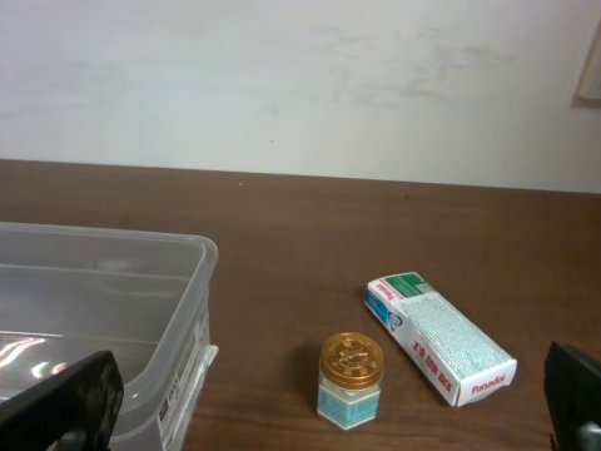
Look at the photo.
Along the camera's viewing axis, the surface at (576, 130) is 0.56 m out.
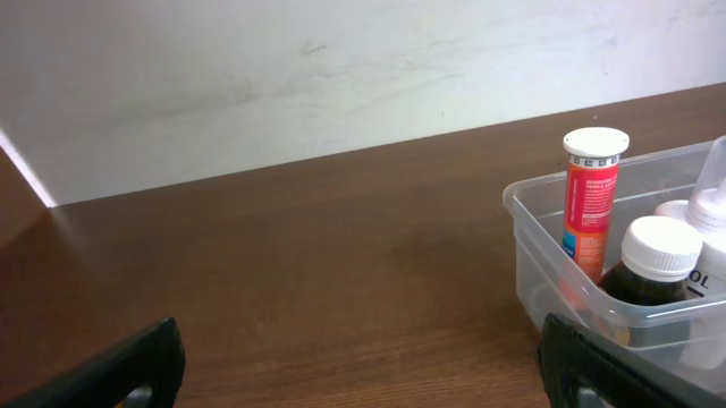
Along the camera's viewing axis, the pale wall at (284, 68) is 0.55 m out.
